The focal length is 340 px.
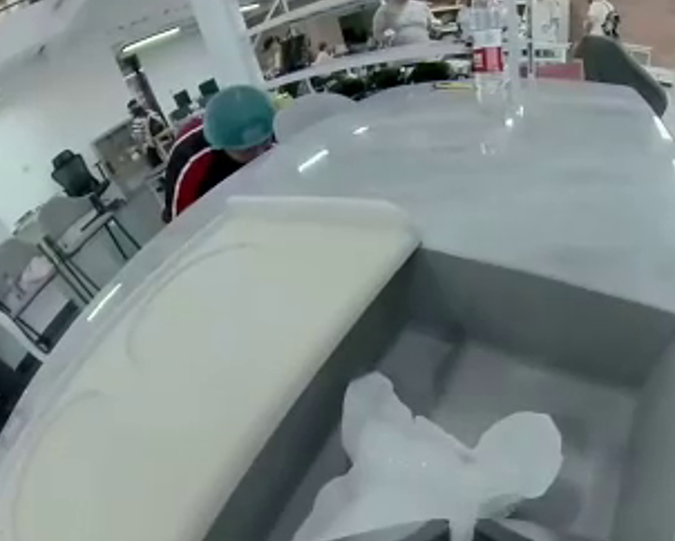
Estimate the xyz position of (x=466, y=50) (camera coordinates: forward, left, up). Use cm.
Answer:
(176.3, -62.1, 129.0)

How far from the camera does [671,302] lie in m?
0.142

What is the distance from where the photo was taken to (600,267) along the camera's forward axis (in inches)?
7.38

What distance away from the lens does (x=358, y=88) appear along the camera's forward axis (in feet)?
8.450

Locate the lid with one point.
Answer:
(184,403)

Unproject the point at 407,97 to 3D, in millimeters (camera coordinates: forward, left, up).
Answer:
(795, -143, 417)

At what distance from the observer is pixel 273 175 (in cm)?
57.1

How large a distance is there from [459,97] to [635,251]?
60.7 cm

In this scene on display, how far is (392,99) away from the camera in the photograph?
0.819m

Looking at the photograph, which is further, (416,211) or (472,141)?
(472,141)

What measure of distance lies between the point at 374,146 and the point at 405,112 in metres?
0.192

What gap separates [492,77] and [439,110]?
18.5 centimetres

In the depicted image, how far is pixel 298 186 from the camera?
1.589 ft

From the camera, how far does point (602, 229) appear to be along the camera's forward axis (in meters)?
0.218

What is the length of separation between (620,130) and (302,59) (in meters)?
3.057

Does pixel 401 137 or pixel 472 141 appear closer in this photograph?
pixel 472 141

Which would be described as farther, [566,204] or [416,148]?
[416,148]

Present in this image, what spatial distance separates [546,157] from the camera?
0.345 metres
